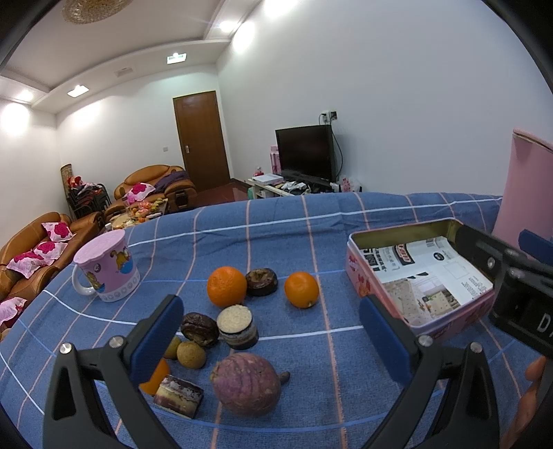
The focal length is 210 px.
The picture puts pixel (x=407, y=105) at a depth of 85 cm.
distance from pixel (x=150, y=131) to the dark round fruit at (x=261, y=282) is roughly 435 cm
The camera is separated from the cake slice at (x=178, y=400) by 11 cm.
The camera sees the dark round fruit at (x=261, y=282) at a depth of 24 cm.
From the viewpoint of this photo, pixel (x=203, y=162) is 403 cm away.
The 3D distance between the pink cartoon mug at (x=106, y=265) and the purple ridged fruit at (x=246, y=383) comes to 26 cm.
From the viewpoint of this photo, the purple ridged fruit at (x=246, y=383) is 10 cm away.
